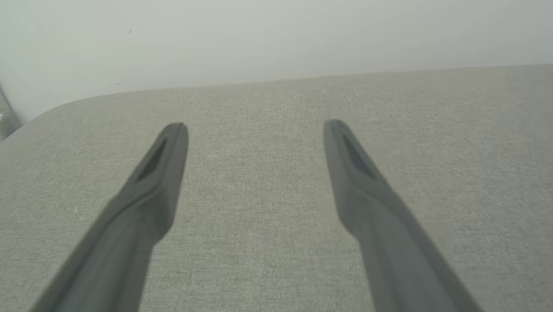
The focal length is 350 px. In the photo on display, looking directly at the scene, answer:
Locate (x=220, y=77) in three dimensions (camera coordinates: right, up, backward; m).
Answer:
(-0.116, 0.164, -0.695)

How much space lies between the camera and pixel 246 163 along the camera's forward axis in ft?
1.077

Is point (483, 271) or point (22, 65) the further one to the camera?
point (22, 65)

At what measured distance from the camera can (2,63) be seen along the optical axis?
713 mm

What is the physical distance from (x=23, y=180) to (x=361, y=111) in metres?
0.366

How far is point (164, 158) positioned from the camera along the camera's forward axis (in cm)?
9.1

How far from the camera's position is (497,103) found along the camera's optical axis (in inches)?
14.61

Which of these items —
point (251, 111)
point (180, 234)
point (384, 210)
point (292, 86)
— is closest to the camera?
point (384, 210)

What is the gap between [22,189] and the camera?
33.7cm

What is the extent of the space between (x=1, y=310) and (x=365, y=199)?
275 mm

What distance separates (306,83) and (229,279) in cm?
30.9

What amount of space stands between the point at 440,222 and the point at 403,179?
0.159ft

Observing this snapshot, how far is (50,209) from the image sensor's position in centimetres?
30.7

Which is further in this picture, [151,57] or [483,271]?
[151,57]

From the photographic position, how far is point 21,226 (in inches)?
11.59

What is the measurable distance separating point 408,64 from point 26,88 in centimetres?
83.6

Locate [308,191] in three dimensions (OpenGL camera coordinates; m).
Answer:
(0.027, -0.028, -0.292)

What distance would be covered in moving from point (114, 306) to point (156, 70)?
0.703m

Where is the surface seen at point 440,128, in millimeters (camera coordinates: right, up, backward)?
(166, 28, -344)

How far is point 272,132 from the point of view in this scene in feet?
1.203

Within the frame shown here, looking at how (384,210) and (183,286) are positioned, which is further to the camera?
(183,286)

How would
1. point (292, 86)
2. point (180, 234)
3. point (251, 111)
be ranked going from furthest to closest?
point (292, 86) > point (251, 111) > point (180, 234)

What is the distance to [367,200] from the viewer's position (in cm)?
7.8
